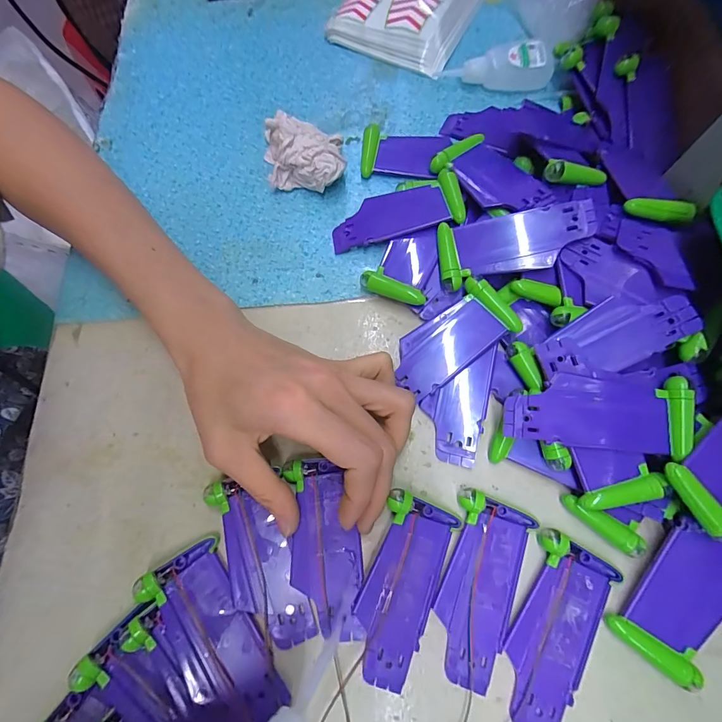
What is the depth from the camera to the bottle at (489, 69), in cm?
29.0
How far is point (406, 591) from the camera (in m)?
0.189
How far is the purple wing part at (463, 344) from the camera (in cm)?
22.8
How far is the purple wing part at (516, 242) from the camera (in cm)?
22.9
